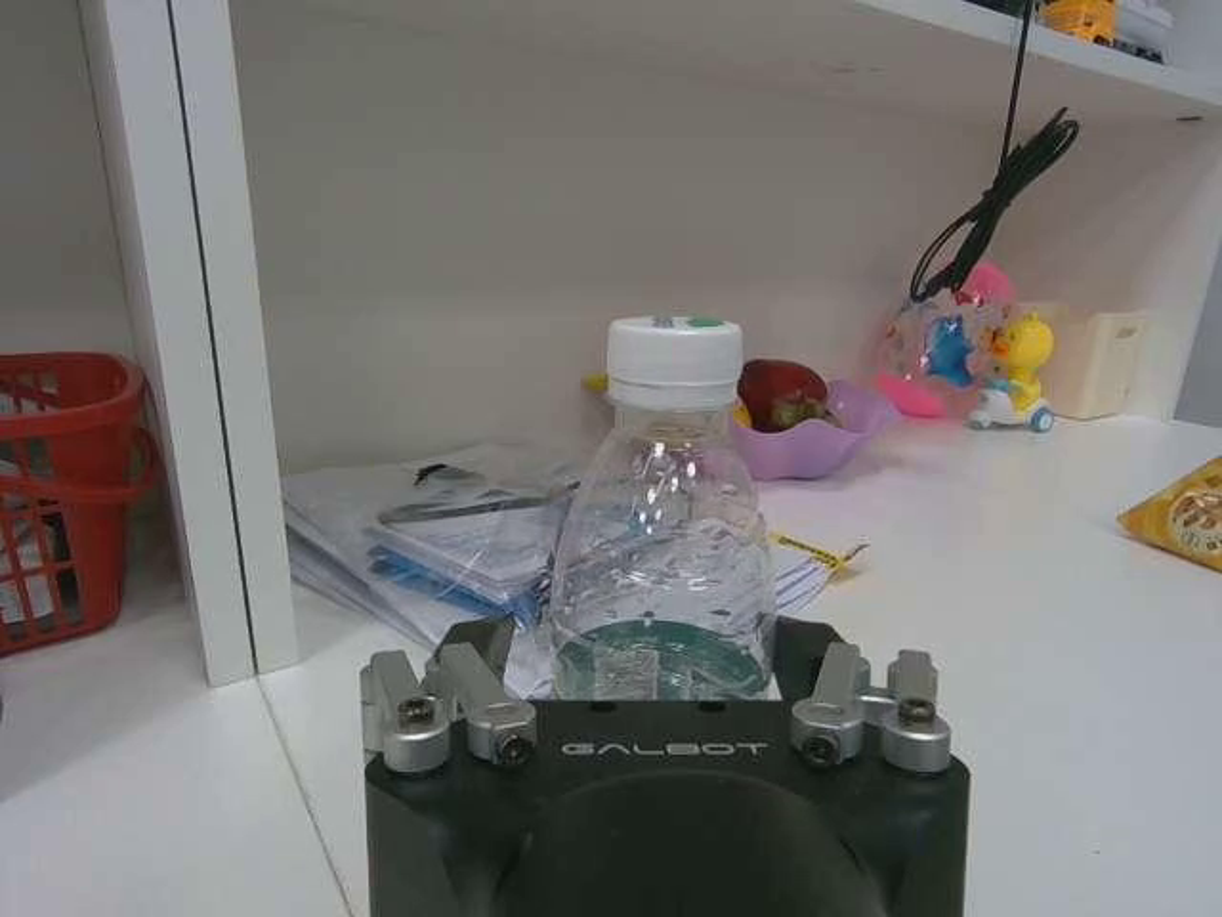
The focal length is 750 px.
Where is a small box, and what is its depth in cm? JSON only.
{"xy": [1089, 377], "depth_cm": 83.4}
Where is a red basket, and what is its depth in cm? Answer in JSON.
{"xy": [48, 459], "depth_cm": 32.6}
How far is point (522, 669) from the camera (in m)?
0.324
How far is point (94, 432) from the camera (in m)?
0.335
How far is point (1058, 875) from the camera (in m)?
0.245
